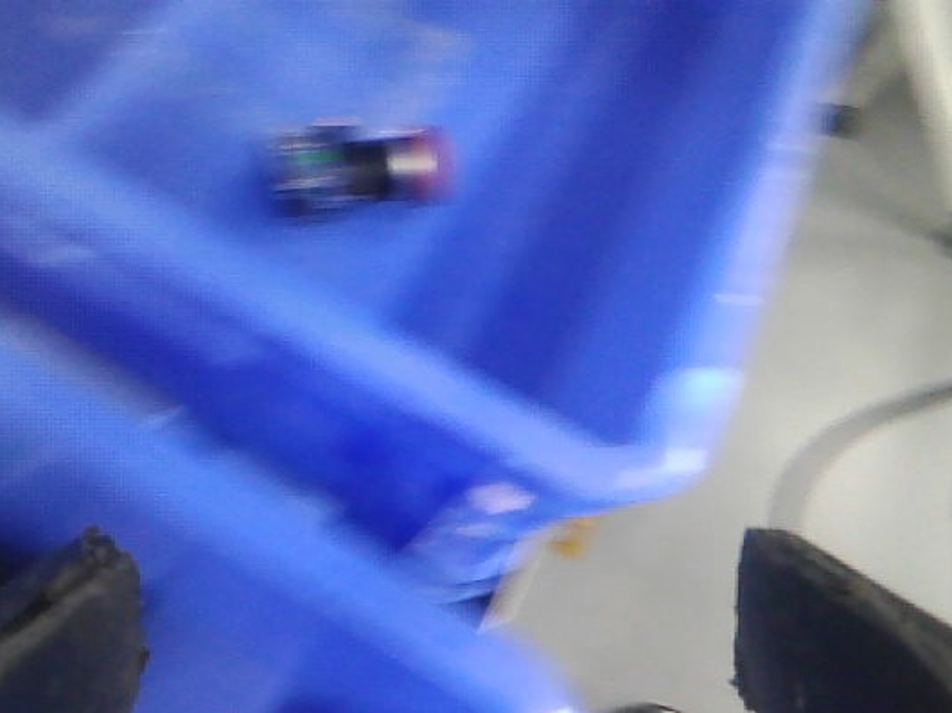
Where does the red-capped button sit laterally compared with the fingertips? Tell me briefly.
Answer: 2.5 centimetres left, more or less.
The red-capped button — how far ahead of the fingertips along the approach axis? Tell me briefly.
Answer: 31.0 centimetres along the approach axis.
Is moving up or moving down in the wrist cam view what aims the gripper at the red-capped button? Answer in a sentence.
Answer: Nudge it up.
